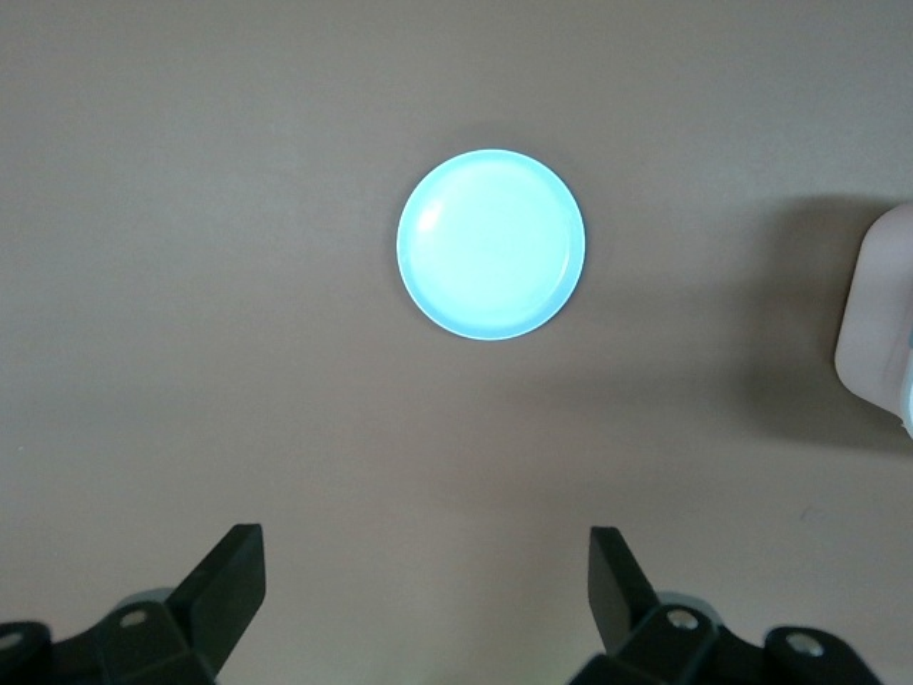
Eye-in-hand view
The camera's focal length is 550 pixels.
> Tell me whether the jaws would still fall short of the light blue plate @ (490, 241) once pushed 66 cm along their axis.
no
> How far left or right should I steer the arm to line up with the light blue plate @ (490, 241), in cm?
right: 3.9 cm
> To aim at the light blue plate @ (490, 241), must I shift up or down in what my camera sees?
up
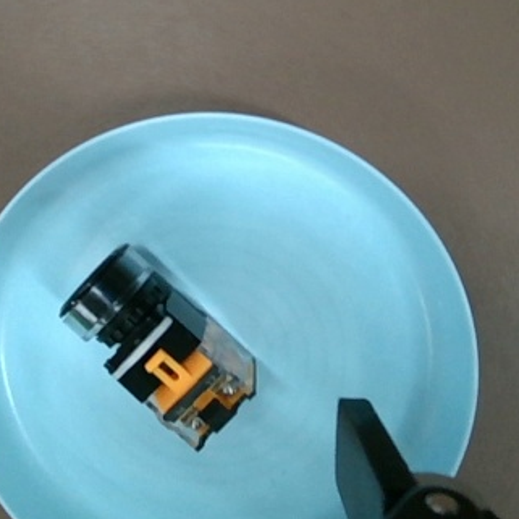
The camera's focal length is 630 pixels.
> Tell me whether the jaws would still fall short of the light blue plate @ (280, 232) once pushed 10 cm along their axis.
no
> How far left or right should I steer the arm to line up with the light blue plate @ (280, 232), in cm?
right: 4.3 cm
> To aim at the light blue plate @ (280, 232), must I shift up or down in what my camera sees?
up
